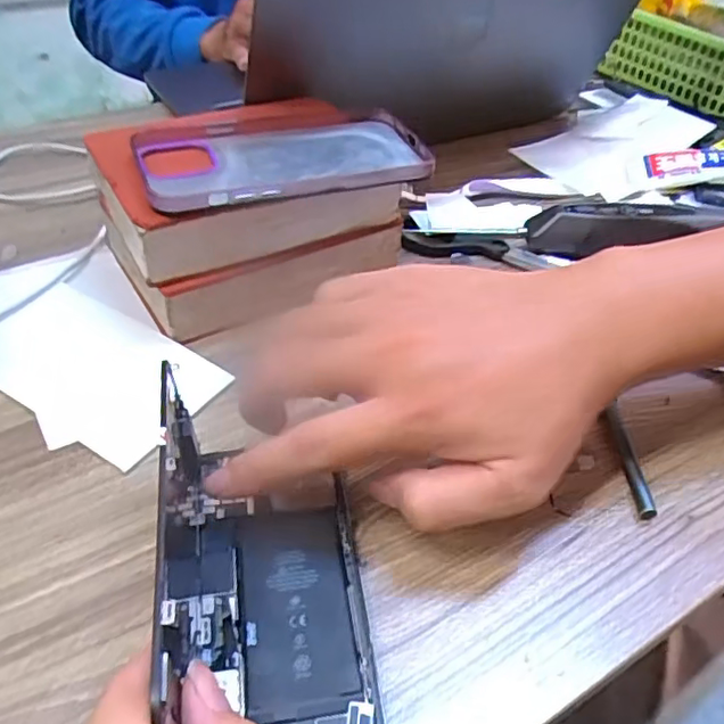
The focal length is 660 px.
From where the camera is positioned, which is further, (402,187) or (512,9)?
(512,9)

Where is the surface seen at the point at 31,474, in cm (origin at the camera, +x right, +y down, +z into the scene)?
(-15.7, 5.3, 31.4)

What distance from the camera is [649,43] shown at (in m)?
0.677

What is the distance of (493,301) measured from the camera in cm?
27.9

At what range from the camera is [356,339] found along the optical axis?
27.0cm

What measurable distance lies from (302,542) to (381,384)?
81mm

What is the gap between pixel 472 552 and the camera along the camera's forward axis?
0.968 feet

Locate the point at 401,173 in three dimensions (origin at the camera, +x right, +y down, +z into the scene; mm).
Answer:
(22, -107, 377)

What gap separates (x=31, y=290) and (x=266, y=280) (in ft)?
0.494

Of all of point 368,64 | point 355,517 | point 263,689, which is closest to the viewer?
point 263,689

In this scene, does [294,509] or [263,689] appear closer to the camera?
[263,689]

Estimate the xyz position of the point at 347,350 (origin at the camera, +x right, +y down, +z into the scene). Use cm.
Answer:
(-0.6, -0.5, 27.0)

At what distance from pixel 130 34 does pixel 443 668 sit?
32.71 inches

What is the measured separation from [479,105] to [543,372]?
55.7 cm

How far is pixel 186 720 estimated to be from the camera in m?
0.194

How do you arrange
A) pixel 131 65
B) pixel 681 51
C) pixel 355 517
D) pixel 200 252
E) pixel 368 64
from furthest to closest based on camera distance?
pixel 131 65 → pixel 681 51 → pixel 368 64 → pixel 200 252 → pixel 355 517

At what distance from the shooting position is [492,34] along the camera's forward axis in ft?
2.008

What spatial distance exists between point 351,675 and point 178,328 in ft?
0.693

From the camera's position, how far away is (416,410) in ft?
0.835

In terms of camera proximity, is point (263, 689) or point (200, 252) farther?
point (200, 252)

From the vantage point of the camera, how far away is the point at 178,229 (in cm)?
34.2

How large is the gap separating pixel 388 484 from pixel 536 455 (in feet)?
0.211

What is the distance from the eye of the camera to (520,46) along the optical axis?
64.7 cm
